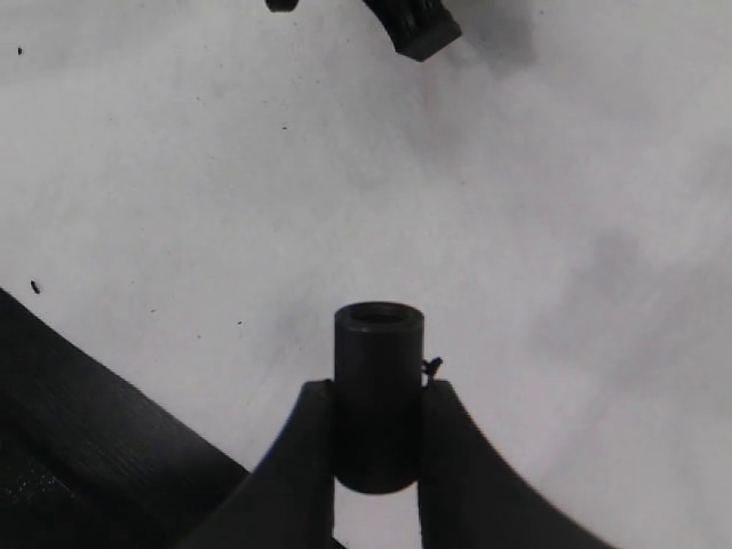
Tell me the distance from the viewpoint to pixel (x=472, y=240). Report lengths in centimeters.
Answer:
I'd estimate 29.2 cm.
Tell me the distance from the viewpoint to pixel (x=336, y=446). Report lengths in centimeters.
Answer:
I'd estimate 9.1 cm.
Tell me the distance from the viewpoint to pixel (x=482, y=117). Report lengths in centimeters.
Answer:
I'd estimate 29.4 cm.
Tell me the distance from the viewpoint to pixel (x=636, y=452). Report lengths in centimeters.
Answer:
I'd estimate 27.7 cm.
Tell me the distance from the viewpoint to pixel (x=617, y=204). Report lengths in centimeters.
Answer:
I'd estimate 28.3 cm.
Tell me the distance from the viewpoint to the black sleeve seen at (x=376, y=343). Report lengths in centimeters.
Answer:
I'd estimate 10.4 cm.
